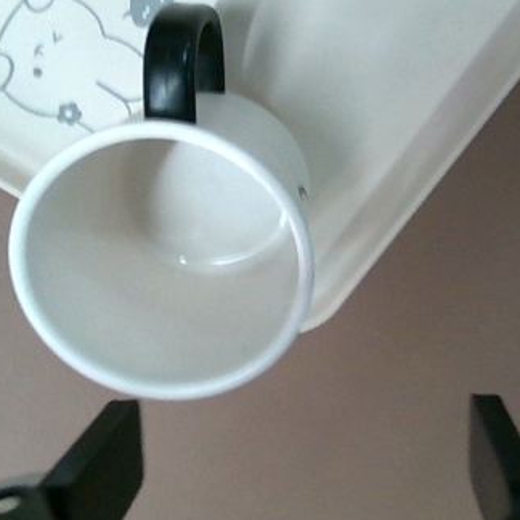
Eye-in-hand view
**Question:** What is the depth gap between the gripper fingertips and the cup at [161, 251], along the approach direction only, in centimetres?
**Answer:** The cup at [161, 251]: 11.9 centimetres.

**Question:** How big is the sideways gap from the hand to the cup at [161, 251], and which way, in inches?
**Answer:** For the cup at [161, 251]: 2.9 inches left.

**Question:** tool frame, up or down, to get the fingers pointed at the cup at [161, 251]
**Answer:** Move the gripper up.

